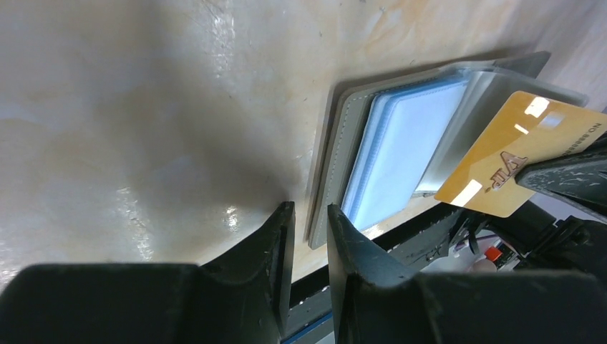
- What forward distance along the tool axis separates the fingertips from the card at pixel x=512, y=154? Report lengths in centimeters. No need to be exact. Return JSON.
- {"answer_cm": 4}
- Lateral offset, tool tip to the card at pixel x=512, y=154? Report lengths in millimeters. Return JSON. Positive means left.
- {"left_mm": -116}
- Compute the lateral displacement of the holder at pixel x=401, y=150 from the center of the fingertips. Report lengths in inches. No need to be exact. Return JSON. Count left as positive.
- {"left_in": -2}
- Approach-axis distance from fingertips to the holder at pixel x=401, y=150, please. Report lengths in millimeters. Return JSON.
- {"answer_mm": 27}
